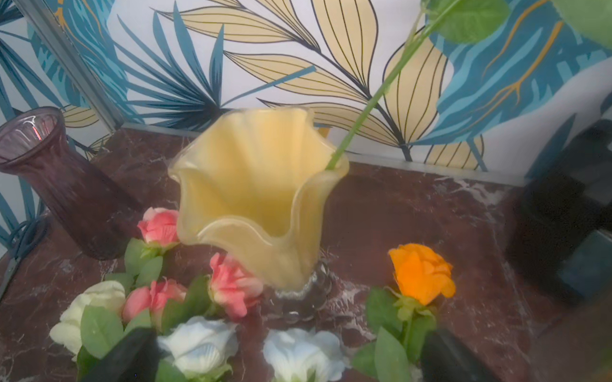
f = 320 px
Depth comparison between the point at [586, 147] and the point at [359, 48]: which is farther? The point at [359, 48].
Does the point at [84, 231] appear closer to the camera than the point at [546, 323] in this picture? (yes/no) No.
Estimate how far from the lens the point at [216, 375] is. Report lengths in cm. 36.7 centimetres.
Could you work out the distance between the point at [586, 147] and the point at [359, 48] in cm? 26.9 centimetres.
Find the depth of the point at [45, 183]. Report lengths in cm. 37.7 centimetres.
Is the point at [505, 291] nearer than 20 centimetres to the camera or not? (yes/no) No.
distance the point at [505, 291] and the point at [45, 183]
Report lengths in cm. 56.8 centimetres.
